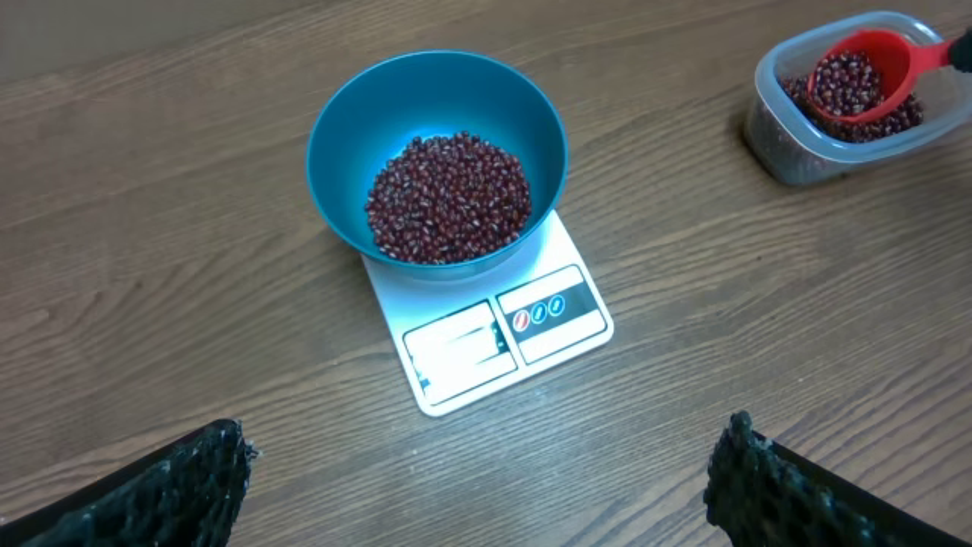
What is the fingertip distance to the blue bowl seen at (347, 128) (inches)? Roughly 11.9 in
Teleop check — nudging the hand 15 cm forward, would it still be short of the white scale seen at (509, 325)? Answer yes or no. Yes
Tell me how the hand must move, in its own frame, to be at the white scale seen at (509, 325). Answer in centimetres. Right 1.5 cm / down 11.8 cm / forward 23.4 cm
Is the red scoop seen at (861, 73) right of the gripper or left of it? Right
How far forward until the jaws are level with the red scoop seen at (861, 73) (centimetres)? Roughly 33.8 cm
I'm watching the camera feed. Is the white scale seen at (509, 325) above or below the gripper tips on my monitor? Above
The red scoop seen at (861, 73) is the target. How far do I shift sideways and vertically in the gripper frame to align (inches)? Right 11.4 in / up 1.8 in
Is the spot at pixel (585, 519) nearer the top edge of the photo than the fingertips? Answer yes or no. No
